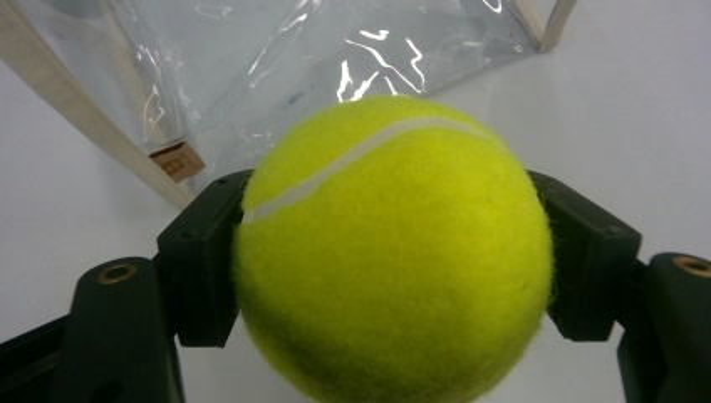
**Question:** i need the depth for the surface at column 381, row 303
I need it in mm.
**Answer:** The surface at column 381, row 303 sits about 64 mm away.

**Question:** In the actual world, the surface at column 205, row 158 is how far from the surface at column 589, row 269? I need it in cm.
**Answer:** About 20.8 cm.

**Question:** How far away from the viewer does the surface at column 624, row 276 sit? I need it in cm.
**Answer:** About 7.4 cm from the camera.

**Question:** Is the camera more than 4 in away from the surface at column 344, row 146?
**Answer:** No.

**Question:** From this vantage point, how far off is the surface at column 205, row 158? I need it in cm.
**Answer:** Roughly 22.3 cm from the viewpoint.

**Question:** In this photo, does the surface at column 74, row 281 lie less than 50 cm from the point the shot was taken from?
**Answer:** Yes.

